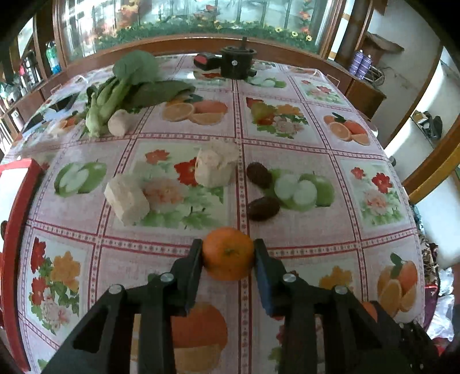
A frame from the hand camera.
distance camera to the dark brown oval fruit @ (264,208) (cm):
13.6
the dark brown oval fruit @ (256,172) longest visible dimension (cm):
2.6
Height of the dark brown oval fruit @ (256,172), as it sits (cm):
1.5
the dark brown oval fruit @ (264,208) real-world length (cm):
2.7
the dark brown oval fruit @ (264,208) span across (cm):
1.8
